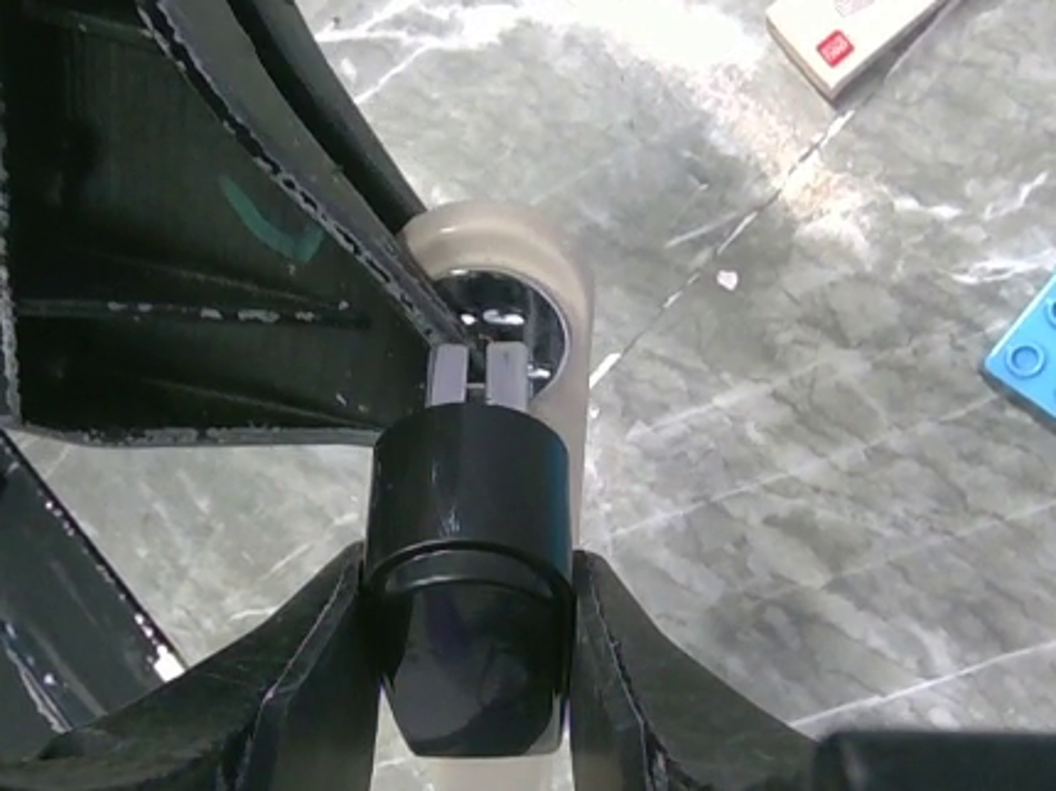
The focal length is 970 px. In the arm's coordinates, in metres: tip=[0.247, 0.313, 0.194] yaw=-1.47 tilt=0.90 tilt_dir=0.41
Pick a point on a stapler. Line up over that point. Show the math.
Stapler: at (472, 512)
Spot straight below the gripper: (697, 489)
Offset right in the picture: about 0.013 m (measured parallel to the ground, though from here the point appears left of the landing spot)
Offset up in the picture: about 0.012 m (measured parallel to the ground, though from here the point appears below the landing spot)
Picture right, in the arm's axes = (cos(yaw), sin(yaw)) = (cos(-1.47), sin(-1.47)) = (0.101, -0.995)
Picture up, in the arm's axes = (-sin(yaw), cos(yaw)) = (0.995, 0.101)
Move = offset right * picture right + offset up * picture up = 0.013 * (0.101, -0.995) + 0.012 * (0.995, 0.101) = (0.013, -0.012) m
Target = tip + move = (0.247, 0.313) + (0.013, -0.012) = (0.260, 0.301) m
Length of the move = sqrt(0.013^2 + (-0.012)^2) = 0.018 m
Lined up before the move (within 0.02 m)? 0.018 < 0.02, so yes
